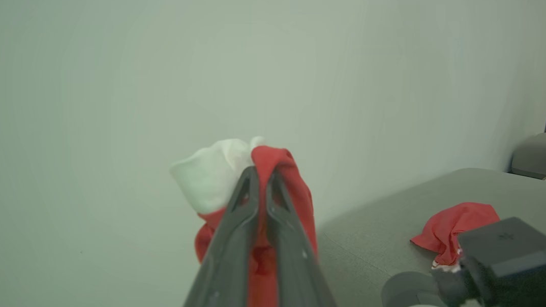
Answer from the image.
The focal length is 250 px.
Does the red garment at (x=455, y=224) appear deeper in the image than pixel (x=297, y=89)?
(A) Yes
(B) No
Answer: B
